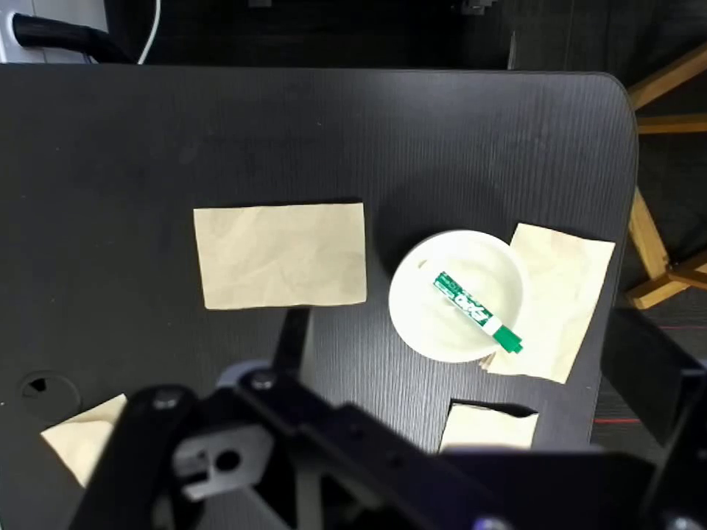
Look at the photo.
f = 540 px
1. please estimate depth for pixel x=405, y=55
Roughly 1324 mm.
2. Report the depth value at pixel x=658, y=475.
Roughly 79 mm.
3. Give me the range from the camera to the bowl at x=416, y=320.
Roughly 546 mm.
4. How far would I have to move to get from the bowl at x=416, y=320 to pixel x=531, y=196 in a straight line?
Roughly 166 mm.
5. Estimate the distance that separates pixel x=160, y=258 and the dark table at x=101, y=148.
Roughly 115 mm.
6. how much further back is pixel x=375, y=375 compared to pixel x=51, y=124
Roughly 101 mm.
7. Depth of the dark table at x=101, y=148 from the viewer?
Roughly 497 mm.
